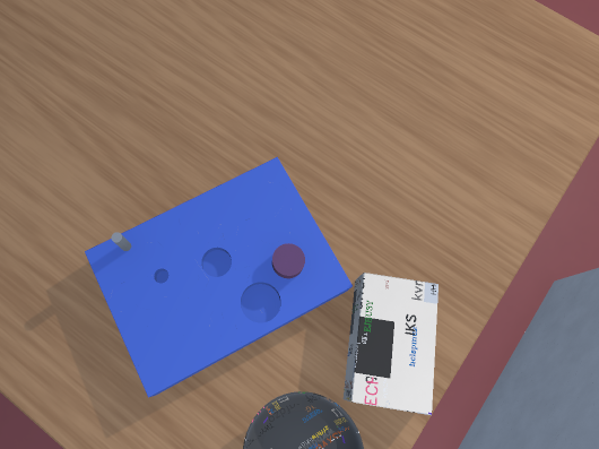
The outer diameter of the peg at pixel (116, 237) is 1.0cm.
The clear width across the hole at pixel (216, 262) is 2.9cm.
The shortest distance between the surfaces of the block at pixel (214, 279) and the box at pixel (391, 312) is 0.7cm.
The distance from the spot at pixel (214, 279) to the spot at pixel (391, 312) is 16.7cm.
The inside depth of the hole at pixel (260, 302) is 1.1cm.
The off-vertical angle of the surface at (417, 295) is 90°.
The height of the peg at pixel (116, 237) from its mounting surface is 3.6cm.
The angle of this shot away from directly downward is 16°.
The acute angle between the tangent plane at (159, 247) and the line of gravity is 90°.
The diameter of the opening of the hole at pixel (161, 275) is 1.4cm.
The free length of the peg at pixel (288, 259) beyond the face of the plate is 1.5cm.
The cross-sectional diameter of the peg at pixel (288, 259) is 3.1cm.
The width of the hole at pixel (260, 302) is 3.8cm.
